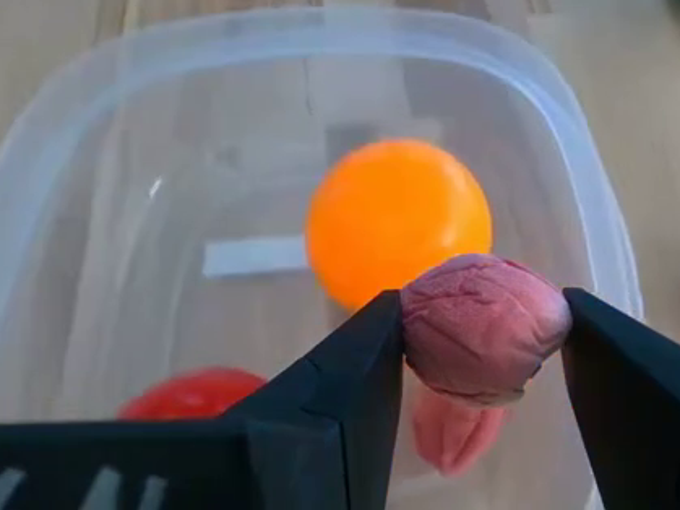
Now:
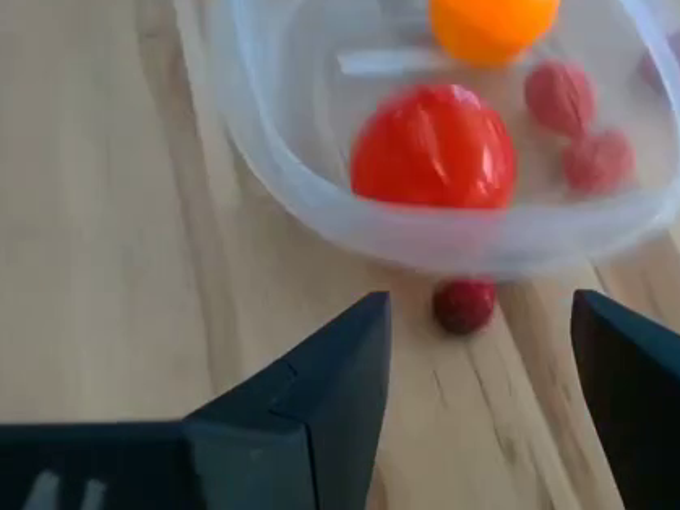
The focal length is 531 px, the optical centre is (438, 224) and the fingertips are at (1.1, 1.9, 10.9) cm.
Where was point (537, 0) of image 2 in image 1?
[441, 251]
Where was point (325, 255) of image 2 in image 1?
out of view
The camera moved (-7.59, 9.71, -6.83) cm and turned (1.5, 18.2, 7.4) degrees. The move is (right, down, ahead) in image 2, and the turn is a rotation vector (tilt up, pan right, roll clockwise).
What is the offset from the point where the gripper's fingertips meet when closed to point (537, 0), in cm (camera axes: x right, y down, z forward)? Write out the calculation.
Same point in image 1: (441, 251)
Lens distortion: small
With the camera's turn undone = (441, 251) rotated by (-1.5, -18.2, -7.4) degrees = (272, 277)
Parallax in y = 277 - 0 = 277 px
Pixels from centre = 277 - 224 = 53 px
Depth = (focal length * move down - pixels from centre * move ahead) / parallax = (531 * 9.71 - 53 * (-6.83)) / 277 = (5156.01 - (-361.99)) / 277 = 5518 / 277 = 19.9 cm
Right of the camera = (x - centre x) * depth / focal length = (537 - 438) * 19.9 / 531 = 3.7 cm
Down from the camera = (y - centre y) * depth / focal length = (0 - 224) * 19.9 / 531 = -8.4 cm
Offset = (right, down, depth) - fingertips = (3.7, -8.4, 19.9) - (1.1, 1.9, 10.9) = (2.6, -10.3, 9.0) cm
Between the fingers? no
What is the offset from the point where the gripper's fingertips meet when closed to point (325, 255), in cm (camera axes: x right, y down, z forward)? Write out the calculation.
Same point in image 1: out of view, so can't triangulate
Depth by eye ~ 18.8 cm
Right of the camera = (x - centre x) * depth / focal length = (325 - 438) * 18.8 / 531 = -4.0 cm
Down from the camera = (y - centre y) * depth / focal length = (255 - 224) * 18.8 / 531 = 1.1 cm
Offset = (right, down, depth) - fingertips = (-4.0, 1.1, 18.8) - (1.1, 1.9, 10.9) = (-5.1, -0.8, 7.9) cm
Between the fingers? no
